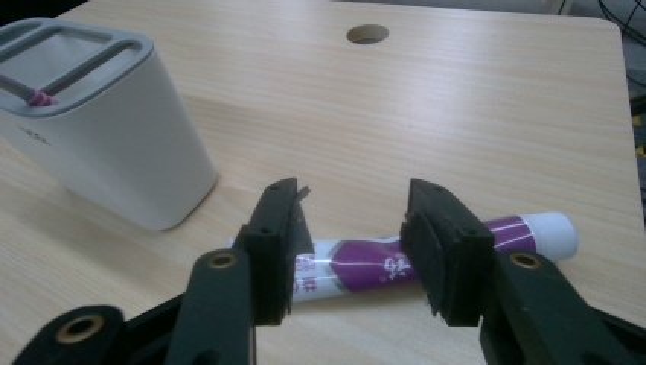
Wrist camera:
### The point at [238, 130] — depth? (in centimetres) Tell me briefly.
Estimated at 30.7 cm.

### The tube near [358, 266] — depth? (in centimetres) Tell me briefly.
Estimated at 18.1 cm.

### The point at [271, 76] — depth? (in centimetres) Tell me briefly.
Estimated at 35.8 cm.

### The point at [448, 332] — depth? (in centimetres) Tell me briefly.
Estimated at 17.6 cm.

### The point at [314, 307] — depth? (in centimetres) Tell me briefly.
Estimated at 19.4 cm.

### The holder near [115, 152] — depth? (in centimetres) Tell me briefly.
Estimated at 18.5 cm.

